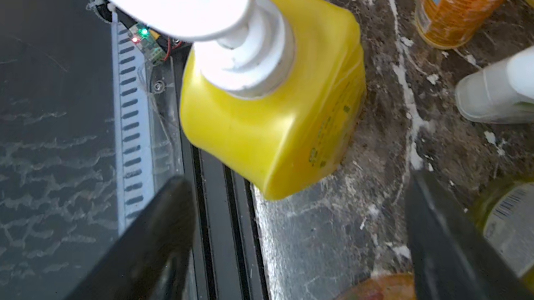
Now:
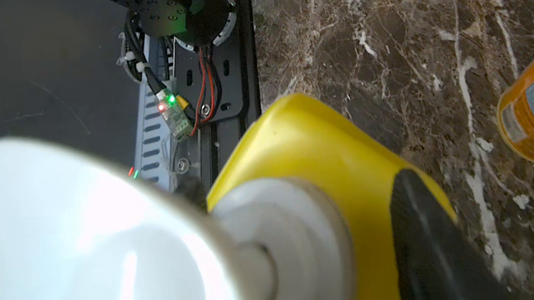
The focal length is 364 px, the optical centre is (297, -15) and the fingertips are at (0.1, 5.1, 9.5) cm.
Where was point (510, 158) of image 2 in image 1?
[425, 49]
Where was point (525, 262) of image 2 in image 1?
[435, 120]
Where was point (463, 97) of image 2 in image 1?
[391, 8]
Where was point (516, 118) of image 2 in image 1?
[425, 12]
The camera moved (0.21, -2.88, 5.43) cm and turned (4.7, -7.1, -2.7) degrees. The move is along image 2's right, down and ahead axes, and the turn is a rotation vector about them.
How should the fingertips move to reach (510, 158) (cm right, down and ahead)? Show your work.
Same point in image 1: (425, 49)
Lens distortion: small, but non-square pixels can throw off triangulation
Depth by eye ≈ 27.4 cm
Right of the camera ≈ 16.0 cm
Down from the camera ≈ 12.2 cm
Offset = (right, down, depth) - fingertips = (16.0, 12.2, 27.4) - (0.1, 5.1, 9.5) = (15.9, 7.1, 17.9) cm
Between the fingers? no
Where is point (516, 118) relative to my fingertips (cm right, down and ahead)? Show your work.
Same point in image 1: (425, 12)
Lens distortion: small, but non-square pixels can throw off triangulation
Depth by eye ≈ 22.6 cm
Right of the camera ≈ 13.6 cm
Down from the camera ≈ 7.7 cm
Offset = (right, down, depth) - fingertips = (13.6, 7.7, 22.6) - (0.1, 5.1, 9.5) = (13.5, 2.6, 13.1) cm
Between the fingers? no
